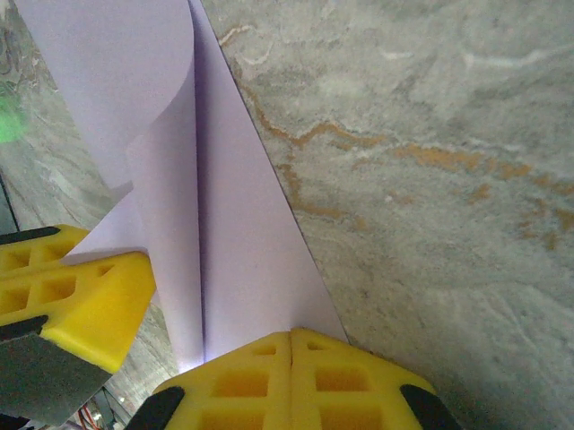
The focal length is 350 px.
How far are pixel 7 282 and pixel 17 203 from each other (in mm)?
281

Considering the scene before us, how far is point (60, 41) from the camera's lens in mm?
135

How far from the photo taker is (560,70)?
0.040 meters

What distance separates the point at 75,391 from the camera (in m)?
0.120

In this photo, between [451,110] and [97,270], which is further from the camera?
[97,270]

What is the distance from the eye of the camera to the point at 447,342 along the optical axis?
0.205 ft

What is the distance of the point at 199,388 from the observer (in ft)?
0.210

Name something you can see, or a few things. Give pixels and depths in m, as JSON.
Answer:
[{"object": "grey veined marble-look table", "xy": [430, 179], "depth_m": 0.055}]

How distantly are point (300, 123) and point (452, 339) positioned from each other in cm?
4.9

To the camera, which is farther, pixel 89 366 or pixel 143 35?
pixel 89 366

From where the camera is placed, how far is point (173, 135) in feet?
0.265

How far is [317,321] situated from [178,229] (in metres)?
0.044

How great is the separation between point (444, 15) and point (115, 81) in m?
0.105

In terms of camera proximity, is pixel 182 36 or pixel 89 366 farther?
pixel 89 366

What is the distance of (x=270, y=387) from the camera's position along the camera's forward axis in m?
0.064

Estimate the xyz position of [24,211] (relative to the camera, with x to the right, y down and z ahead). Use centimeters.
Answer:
(-24.5, -0.3, 32.2)

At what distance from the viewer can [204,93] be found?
0.085 m

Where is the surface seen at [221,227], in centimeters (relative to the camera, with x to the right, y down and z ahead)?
(-1.9, 0.4, 9.8)
